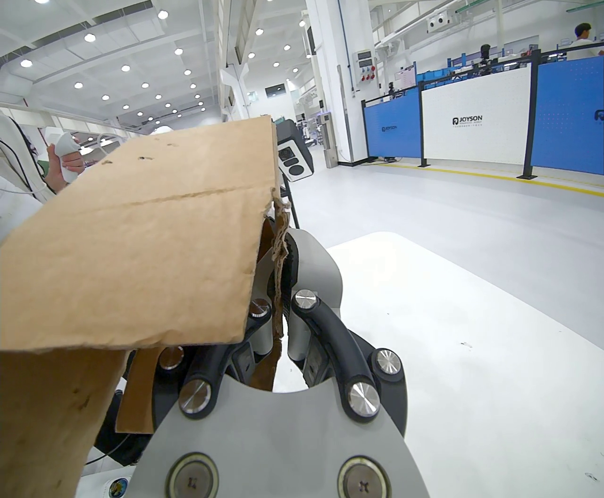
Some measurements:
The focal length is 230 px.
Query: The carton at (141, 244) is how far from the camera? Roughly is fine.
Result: About 0.07m
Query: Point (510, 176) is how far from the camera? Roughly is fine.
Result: About 2.22m
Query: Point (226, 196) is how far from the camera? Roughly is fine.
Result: About 0.08m
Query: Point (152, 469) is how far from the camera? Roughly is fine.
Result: About 0.05m
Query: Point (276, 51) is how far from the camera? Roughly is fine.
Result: About 4.89m
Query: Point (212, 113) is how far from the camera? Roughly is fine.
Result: About 5.46m
